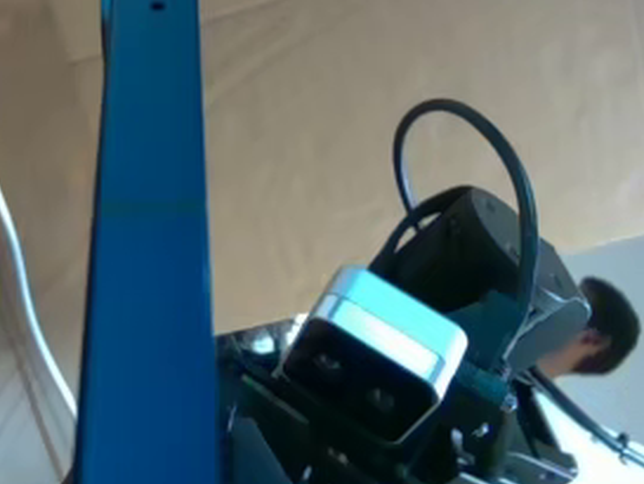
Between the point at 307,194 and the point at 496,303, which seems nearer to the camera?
the point at 496,303

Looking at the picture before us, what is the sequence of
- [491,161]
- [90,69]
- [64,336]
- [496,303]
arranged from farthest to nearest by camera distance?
1. [491,161]
2. [90,69]
3. [64,336]
4. [496,303]

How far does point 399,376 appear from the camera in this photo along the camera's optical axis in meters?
0.218

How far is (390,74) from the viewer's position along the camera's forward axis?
95.3 cm

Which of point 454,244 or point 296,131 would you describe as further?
point 296,131

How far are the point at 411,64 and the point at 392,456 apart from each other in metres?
0.736

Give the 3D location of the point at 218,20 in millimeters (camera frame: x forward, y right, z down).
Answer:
(915, -126, -271)

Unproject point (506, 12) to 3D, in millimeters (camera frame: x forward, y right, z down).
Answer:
(936, 212, -270)

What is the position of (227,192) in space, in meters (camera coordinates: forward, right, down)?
(0.995, -0.124, -0.065)

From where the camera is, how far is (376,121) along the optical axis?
3.190ft

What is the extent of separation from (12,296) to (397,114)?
1.809 ft

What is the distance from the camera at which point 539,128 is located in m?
0.988

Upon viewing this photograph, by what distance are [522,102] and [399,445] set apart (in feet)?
2.523

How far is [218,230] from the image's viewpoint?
101.3 cm

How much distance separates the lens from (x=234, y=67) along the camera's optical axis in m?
0.938

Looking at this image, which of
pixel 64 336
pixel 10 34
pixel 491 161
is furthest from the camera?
pixel 491 161

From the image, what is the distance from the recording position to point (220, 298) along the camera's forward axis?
1048 mm

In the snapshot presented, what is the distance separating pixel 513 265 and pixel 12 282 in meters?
0.427

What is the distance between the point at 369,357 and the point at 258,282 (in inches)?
32.66

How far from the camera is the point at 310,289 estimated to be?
3.437 ft

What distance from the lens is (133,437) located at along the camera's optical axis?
63mm

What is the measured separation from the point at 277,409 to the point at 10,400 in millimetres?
348

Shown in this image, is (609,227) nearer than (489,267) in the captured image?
No
